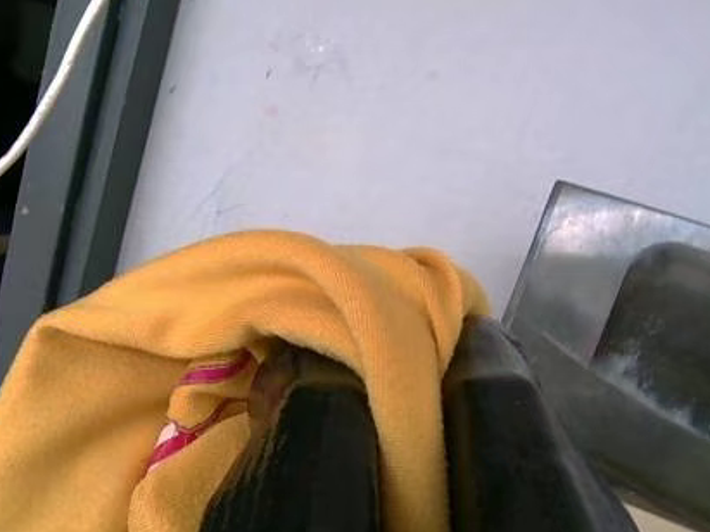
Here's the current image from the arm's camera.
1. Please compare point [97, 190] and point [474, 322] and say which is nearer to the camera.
point [474, 322]
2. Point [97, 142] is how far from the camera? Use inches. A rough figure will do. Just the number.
25
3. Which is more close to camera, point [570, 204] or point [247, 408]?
point [247, 408]
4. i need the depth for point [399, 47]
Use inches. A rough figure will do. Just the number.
24
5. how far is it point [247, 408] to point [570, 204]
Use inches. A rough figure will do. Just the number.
15
